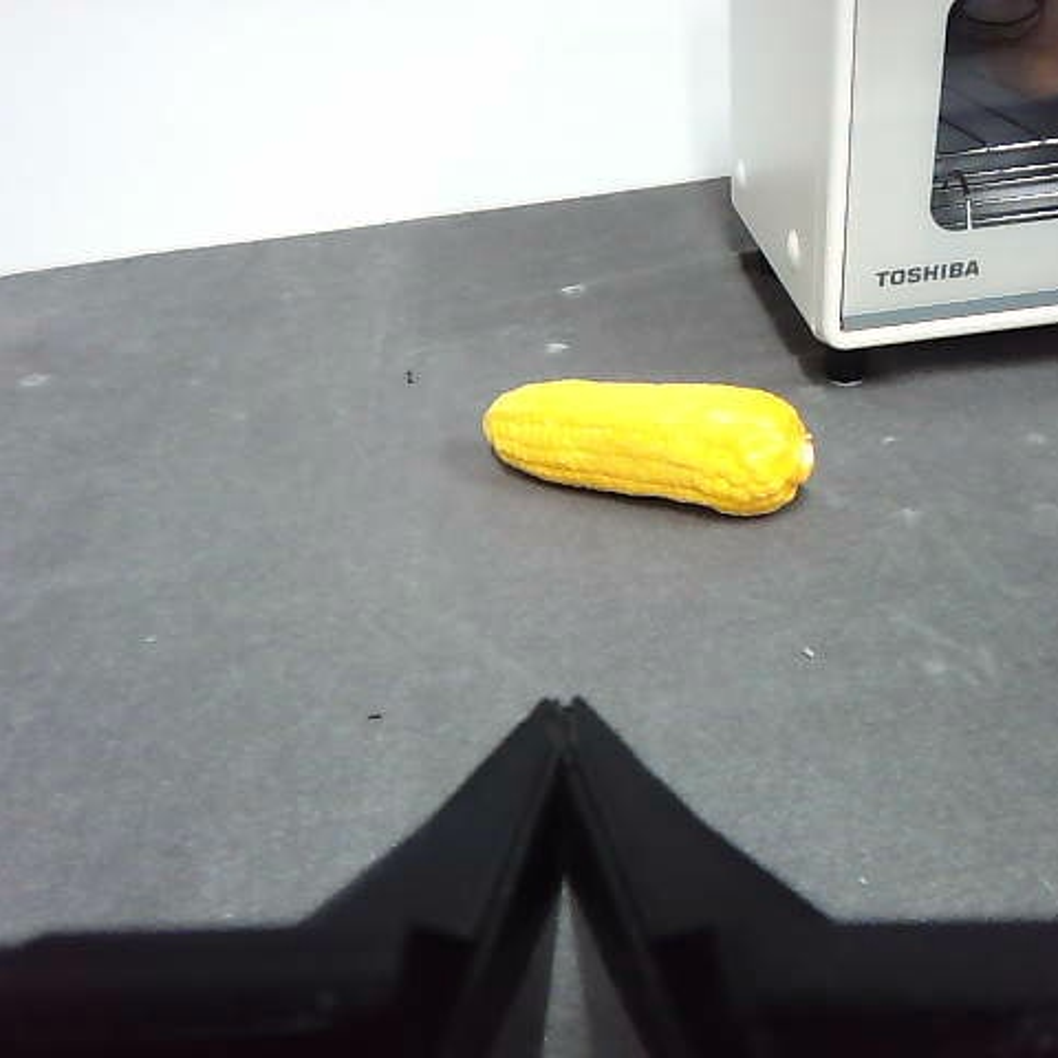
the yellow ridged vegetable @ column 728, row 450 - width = 4.2 cm.
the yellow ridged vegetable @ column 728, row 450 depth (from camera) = 35.0 cm.
